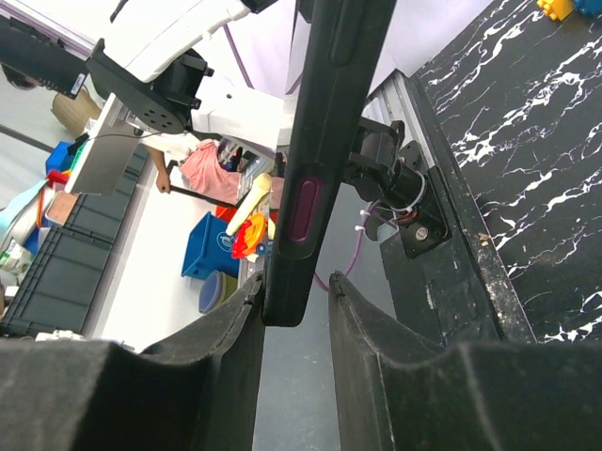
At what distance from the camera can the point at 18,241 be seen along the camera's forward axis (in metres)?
2.003

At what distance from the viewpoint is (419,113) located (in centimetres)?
61.7

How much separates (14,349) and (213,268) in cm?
241.5

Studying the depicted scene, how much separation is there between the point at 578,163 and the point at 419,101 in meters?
0.311

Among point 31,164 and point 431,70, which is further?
point 31,164

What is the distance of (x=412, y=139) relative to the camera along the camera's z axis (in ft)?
1.982

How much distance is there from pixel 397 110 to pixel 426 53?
4.65 inches

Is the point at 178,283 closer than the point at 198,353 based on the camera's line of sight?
No

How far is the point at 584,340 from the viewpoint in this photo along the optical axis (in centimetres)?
31.0

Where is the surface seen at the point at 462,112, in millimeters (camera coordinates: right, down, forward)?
(234, -170, 533)

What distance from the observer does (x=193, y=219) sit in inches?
108.27

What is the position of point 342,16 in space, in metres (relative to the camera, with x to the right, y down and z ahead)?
(0.007, -0.034, 0.059)

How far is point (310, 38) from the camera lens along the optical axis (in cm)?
6.1

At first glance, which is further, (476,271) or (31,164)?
(31,164)

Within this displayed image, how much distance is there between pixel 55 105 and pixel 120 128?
2411mm

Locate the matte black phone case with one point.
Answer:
(324, 113)

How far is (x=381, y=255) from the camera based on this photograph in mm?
556

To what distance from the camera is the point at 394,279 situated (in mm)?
515
